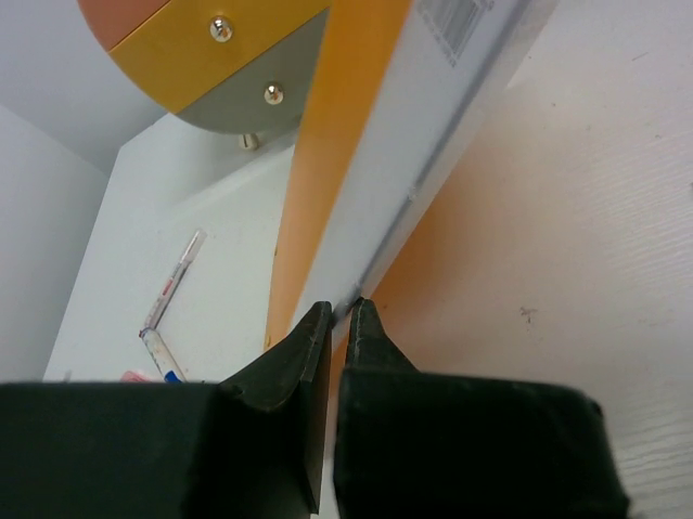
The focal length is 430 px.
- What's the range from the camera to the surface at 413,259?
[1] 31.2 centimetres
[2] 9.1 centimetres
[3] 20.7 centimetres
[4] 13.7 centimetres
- [1] 31.2 centimetres
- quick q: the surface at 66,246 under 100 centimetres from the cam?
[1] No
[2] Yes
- [2] Yes
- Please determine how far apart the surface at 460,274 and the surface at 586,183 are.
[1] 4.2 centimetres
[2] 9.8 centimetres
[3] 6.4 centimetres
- [2] 9.8 centimetres
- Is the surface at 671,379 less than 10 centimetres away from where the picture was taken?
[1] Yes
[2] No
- [2] No
